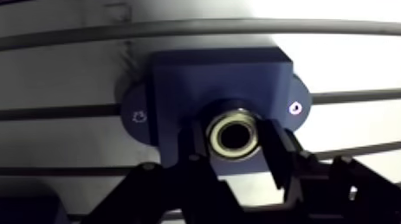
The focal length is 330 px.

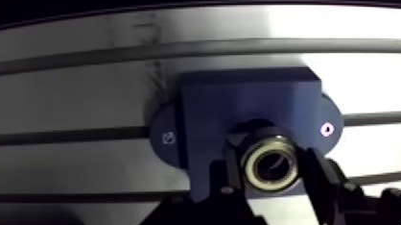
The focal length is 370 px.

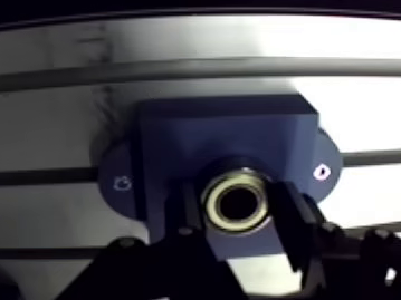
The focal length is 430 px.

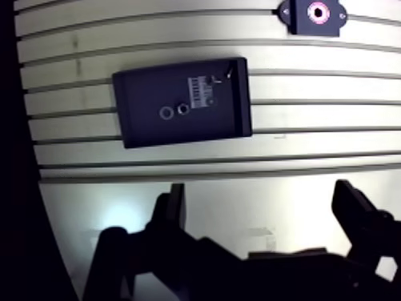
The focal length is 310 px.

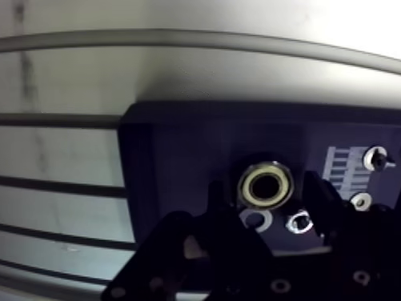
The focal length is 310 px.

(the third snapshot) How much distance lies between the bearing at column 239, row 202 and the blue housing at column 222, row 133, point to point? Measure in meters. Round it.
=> It comes to 0.03 metres.
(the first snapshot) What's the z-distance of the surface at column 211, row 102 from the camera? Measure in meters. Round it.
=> 0.18 metres.
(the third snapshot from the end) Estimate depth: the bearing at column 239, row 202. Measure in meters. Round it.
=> 0.18 metres from the camera.
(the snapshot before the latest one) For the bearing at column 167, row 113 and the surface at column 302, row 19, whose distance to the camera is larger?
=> My answer is the bearing at column 167, row 113.
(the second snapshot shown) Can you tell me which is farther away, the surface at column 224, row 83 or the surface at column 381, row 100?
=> That would be the surface at column 381, row 100.
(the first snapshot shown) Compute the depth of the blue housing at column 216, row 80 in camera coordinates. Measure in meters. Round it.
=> It's about 0.17 metres away.
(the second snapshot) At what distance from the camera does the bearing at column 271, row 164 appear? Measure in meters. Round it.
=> Around 0.18 metres.
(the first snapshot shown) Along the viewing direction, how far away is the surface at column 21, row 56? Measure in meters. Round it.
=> The depth is 0.18 metres.
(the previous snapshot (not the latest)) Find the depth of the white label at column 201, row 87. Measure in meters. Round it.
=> Maybe 0.48 metres.
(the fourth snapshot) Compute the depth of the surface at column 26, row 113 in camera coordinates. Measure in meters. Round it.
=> 0.51 metres or so.
